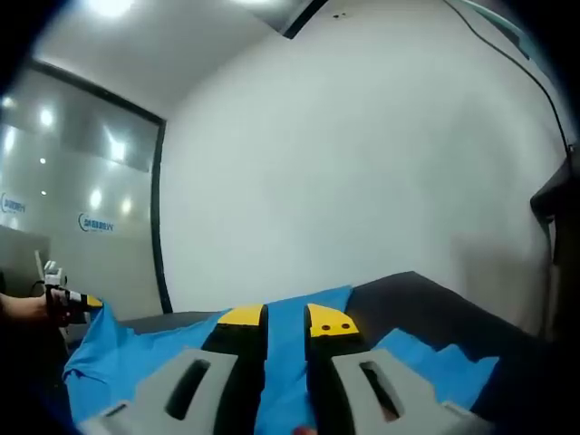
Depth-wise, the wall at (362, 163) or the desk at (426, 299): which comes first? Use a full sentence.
In the depth comparison of the wall at (362, 163) and the desk at (426, 299), the closer one is the desk.

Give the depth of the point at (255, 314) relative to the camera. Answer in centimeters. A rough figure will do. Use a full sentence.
The point at (255, 314) sits 9 centimeters from the camera.

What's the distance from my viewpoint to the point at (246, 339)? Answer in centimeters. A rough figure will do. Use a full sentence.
From where the picture was taken, the point at (246, 339) is about 7 centimeters away.

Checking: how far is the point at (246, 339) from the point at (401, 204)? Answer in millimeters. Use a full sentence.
The point at (246, 339) and the point at (401, 204) are 617 millimeters apart.

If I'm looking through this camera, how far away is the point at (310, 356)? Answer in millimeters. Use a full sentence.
The range from the camera to the point at (310, 356) is 62 millimeters.

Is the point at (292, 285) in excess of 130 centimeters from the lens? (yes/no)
No

